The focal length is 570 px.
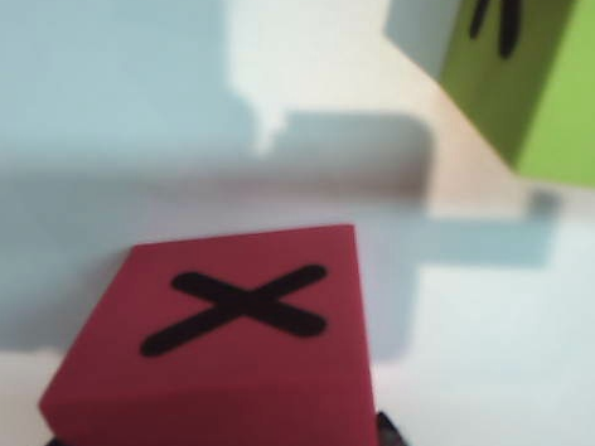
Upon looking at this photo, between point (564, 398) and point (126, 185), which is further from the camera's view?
point (564, 398)

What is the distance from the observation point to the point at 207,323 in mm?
97

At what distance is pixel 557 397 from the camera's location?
0.490 ft

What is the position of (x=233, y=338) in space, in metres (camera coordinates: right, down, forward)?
(-0.010, 0.018, 0.092)

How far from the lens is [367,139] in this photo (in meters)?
0.117

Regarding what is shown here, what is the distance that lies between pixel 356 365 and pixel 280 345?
1.2cm

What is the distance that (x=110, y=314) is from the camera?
0.103m

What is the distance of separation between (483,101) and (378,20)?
0.110ft

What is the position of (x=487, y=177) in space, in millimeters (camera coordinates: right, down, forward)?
(40, -10, 121)

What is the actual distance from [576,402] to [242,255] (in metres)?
0.097

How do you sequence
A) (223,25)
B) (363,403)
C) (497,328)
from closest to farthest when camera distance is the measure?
(363,403), (223,25), (497,328)

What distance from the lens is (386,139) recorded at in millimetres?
117

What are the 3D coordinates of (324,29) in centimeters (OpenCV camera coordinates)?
(0.5, -3.7, 10.7)

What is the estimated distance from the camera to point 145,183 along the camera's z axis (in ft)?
0.399

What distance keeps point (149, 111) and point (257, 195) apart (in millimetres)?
28

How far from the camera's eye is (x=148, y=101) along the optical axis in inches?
4.47

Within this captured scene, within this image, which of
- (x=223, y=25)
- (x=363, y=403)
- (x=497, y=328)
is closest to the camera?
(x=363, y=403)

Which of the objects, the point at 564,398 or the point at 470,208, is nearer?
the point at 470,208

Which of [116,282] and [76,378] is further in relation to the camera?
[116,282]

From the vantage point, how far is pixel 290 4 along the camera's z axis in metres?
0.105

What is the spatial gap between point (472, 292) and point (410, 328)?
1.7 centimetres

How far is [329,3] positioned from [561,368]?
0.105 meters

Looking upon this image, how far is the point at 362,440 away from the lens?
8.6 cm
